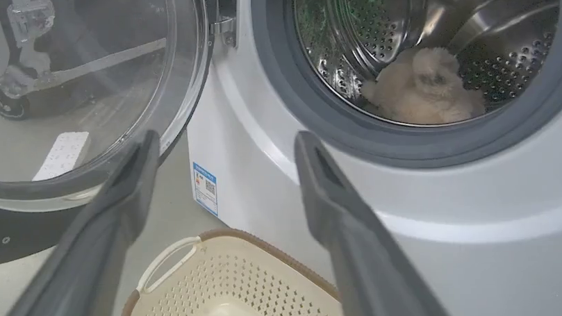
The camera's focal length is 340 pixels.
the blue sticker @ (206,189) ↔ the point at (261,312) distance: 24 centimetres.
the point at (362,253) z distance from camera: 8 centimetres.
camera proximity the blue sticker @ (206,189) vs the point at (256,135): The point at (256,135).
sensor-to-point at (241,176) distance: 59 centimetres.
the point at (261,312) camera distance: 59 centimetres.
